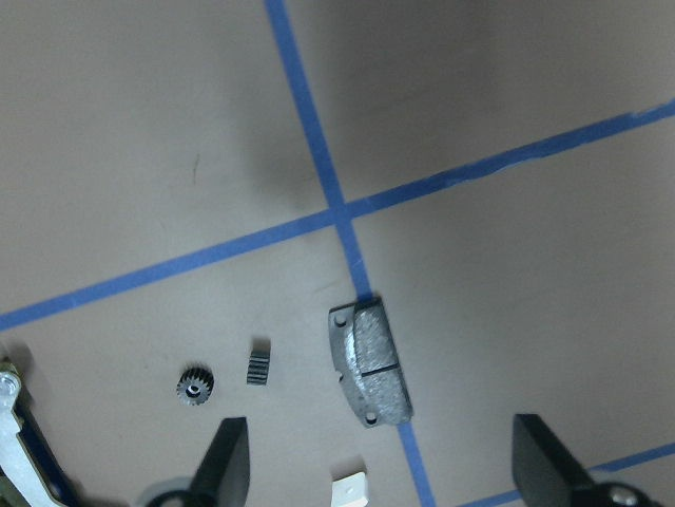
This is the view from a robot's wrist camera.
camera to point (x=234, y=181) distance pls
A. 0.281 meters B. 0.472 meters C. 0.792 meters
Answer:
A. 0.281 meters
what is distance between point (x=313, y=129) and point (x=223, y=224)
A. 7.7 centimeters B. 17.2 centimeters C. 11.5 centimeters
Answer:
A. 7.7 centimeters
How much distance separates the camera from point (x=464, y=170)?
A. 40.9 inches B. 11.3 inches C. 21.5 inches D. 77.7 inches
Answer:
B. 11.3 inches
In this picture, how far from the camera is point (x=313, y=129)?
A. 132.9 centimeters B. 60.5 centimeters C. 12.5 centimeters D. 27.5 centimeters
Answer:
D. 27.5 centimeters
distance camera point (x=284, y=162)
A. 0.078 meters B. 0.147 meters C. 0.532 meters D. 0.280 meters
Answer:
D. 0.280 meters
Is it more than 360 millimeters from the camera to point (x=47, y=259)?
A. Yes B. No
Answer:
B. No
